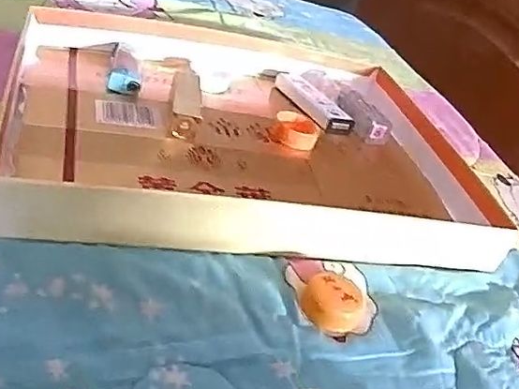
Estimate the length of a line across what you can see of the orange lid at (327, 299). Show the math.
True size ≈ 3.1 cm
Endpoints: (303, 285), (360, 319)
Size in the image = sqrt((360 - 303)^2 + (319 - 285)^2) = 66 px
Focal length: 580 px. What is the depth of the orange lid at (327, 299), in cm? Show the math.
Distance = focal length * true size / size in the image = 580 * 3.1 / 66 = 27.2 cm
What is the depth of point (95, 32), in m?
0.412
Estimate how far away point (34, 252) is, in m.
0.250
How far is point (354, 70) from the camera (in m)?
0.470
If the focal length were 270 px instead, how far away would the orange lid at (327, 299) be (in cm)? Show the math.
Distance = focal length * true size / size in the image = 270 * 3.1 / 66 = 12.7 cm
